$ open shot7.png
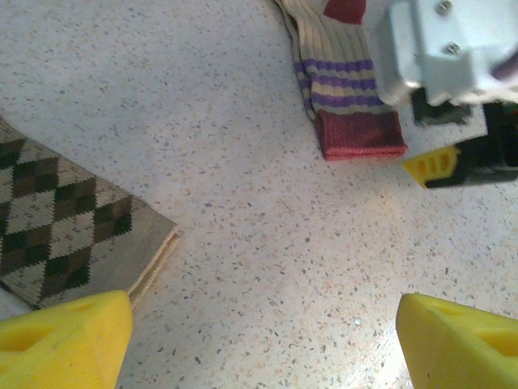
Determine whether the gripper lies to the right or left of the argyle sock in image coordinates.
right
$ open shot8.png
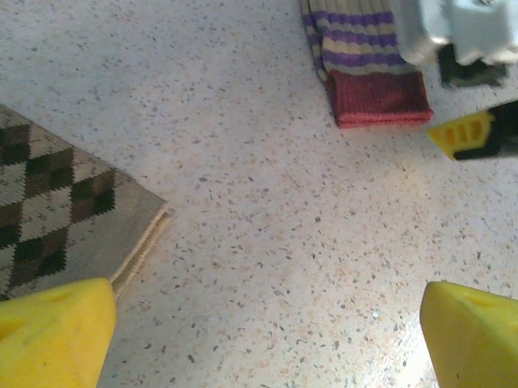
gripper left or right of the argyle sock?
right
